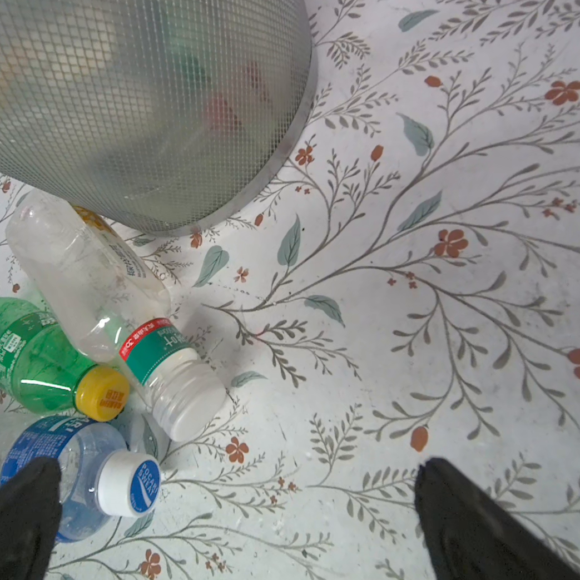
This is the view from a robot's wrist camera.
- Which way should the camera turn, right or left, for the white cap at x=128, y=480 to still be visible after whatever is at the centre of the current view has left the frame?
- Left
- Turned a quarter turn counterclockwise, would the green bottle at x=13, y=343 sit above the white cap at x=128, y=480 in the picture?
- No
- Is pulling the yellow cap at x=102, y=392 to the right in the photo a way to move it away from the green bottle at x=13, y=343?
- Yes
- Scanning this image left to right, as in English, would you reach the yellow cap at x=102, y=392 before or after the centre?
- Before
